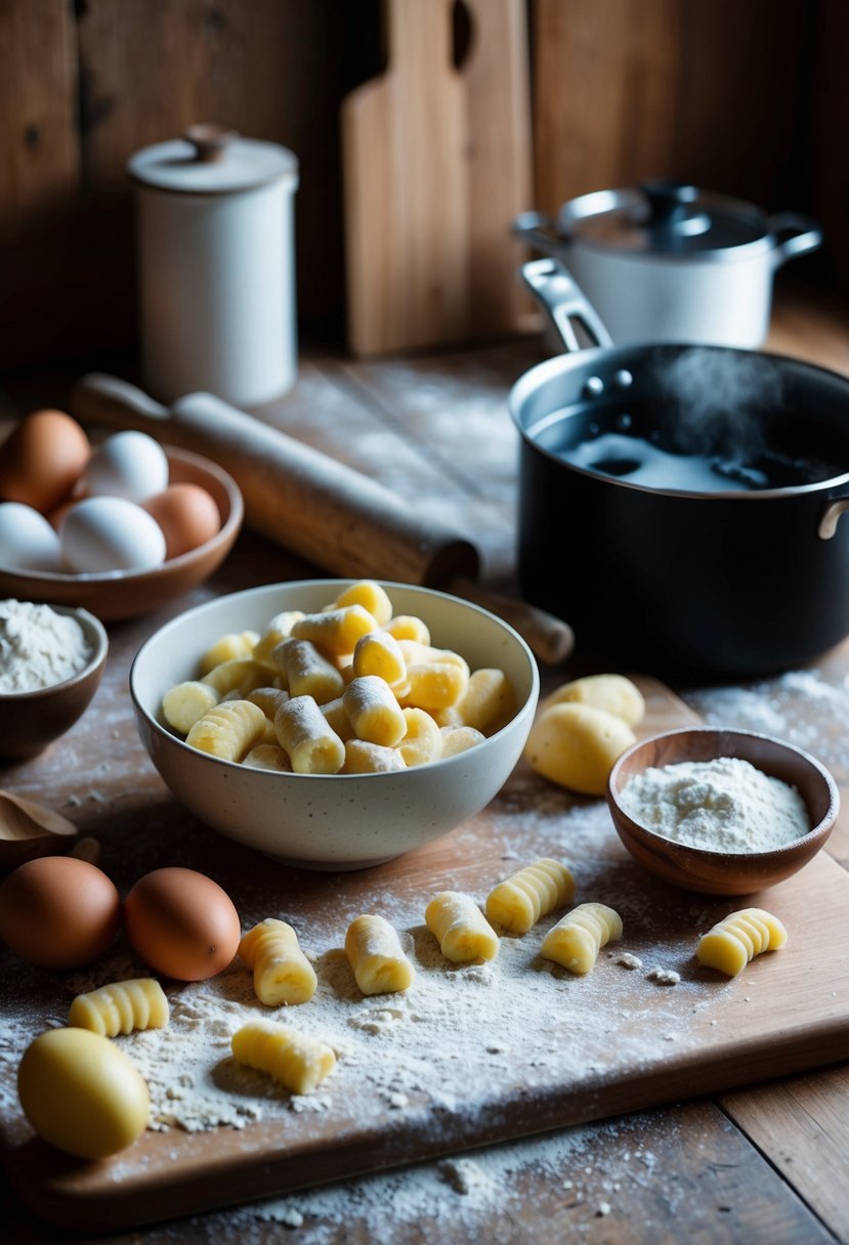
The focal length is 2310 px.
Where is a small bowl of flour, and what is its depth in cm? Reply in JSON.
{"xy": [722, 807], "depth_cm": 114.5}
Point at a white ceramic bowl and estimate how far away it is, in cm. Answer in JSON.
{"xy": [331, 800], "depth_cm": 109.2}
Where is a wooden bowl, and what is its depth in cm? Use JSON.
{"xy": [725, 862], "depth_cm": 111.2}
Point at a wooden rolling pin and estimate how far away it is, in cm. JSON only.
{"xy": [317, 503], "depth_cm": 145.6}
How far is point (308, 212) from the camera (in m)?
1.905
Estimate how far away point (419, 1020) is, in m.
1.062
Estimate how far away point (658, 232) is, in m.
1.707
